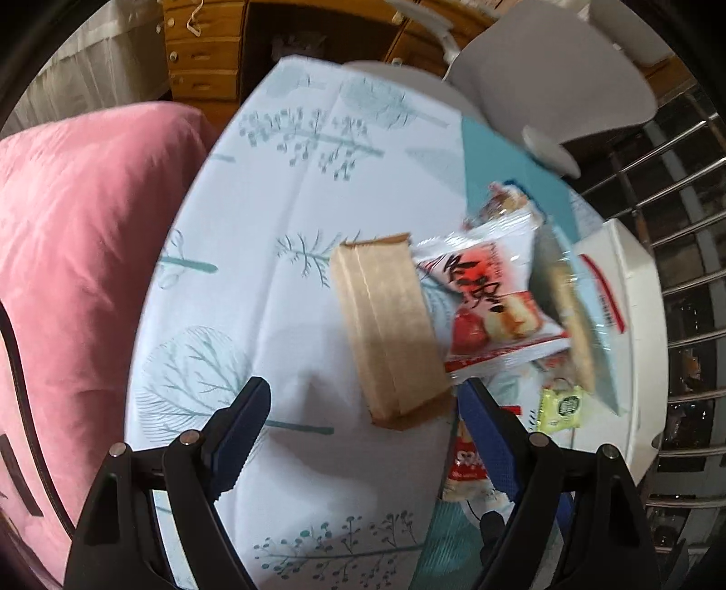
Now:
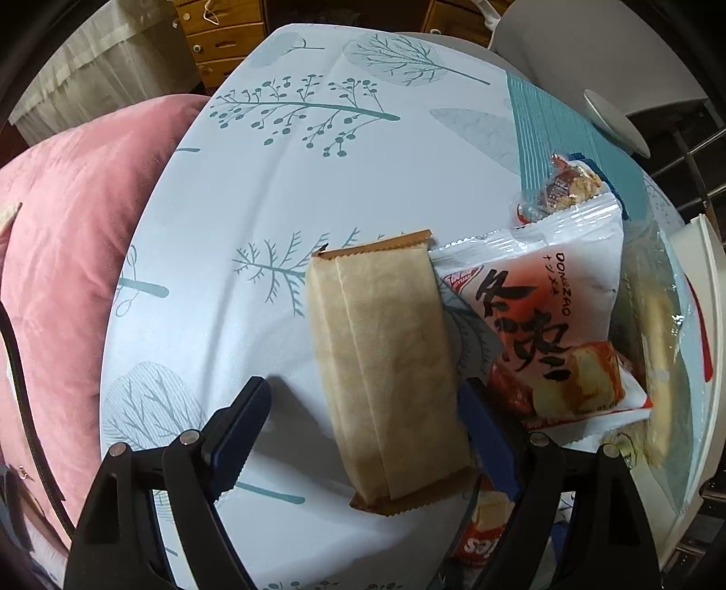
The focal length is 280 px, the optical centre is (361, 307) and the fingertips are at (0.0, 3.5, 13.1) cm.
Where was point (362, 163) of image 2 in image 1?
[362, 186]
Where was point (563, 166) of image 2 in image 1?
[498, 191]
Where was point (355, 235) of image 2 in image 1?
[360, 234]
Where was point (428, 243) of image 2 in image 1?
[408, 242]
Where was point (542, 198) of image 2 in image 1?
[482, 213]
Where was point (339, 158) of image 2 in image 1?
[345, 181]
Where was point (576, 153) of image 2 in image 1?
[510, 180]
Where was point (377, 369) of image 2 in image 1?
[385, 318]
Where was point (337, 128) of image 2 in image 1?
[342, 157]
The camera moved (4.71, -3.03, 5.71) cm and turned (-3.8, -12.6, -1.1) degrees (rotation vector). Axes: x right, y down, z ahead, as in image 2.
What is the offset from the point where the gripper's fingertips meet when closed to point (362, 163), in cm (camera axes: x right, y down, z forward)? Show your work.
In image 1: (362, 186)
Lens distortion: small
With the camera's turn undone = (362, 186) rotated by (3.8, 12.6, 1.1) degrees = (428, 160)
Parallax in x = 428 - 362 = 66 px
Pixels from centre = 428 - 361 = 67 px
Depth = (focal length * move right - pixels from centre * move ahead) / parallax = (280 * 4.71 - 67 * 5.71) / 66 = (1318.8 - 382.57) / 66 = 936.23 / 66 = 14.2 cm
Right of the camera: about 0.1 cm
Down from the camera: about -8.1 cm
From the fingertips = (right, down, depth) - fingertips = (0.1, -8.1, 14.2) - (0.0, 3.5, 13.1) = (0.1, -11.6, 1.1) cm
Is that point where the fingertips would close? no
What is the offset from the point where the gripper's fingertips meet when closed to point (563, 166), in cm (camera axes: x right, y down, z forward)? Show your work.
In image 1: (498, 191)
Lens distortion: too large to triangulate
Estimated depth: about 13.6 cm
Right of the camera: about 13.8 cm
Down from the camera: about -9.7 cm
From the fingertips = (right, down, depth) - fingertips = (13.8, -9.7, 13.6) - (0.0, 3.5, 13.1) = (13.8, -13.2, 0.5) cm
Is that point where the fingertips would close? no
